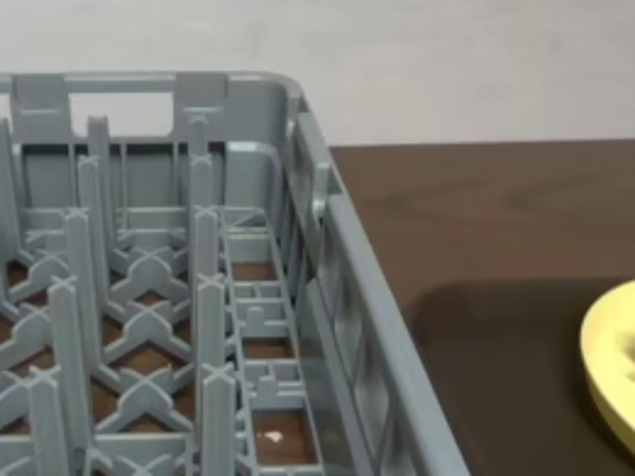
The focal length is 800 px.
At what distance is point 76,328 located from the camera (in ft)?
0.912

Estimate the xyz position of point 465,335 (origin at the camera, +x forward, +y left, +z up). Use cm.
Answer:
(42.3, -7.4, -5.0)

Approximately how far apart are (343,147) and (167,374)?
1.100 ft

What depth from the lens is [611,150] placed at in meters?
0.665

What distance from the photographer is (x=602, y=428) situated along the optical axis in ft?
1.214

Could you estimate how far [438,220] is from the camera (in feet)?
1.774

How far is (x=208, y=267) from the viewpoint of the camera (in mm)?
344

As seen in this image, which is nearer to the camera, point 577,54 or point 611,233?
point 611,233

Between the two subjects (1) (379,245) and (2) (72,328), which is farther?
(1) (379,245)

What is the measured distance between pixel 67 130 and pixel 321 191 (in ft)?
0.615

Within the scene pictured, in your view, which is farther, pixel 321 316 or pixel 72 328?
pixel 321 316

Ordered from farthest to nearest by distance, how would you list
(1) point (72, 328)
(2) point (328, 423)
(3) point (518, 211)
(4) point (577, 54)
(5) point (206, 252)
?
1. (4) point (577, 54)
2. (3) point (518, 211)
3. (5) point (206, 252)
4. (2) point (328, 423)
5. (1) point (72, 328)

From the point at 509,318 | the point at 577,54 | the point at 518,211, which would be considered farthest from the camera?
the point at 577,54

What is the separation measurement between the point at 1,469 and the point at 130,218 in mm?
221

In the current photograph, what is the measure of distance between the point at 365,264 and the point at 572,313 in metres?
0.204

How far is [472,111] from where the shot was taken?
2.144 feet

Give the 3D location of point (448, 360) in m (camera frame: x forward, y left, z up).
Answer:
(0.403, -0.062, -0.060)

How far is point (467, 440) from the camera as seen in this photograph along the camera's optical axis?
13.93 inches

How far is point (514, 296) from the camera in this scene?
1.497ft

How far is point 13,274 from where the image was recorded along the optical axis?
1.416 feet

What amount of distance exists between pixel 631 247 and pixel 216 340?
332 mm

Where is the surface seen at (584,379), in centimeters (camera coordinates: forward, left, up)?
(39.9, -12.5, -6.8)

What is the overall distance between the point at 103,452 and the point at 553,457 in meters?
0.188
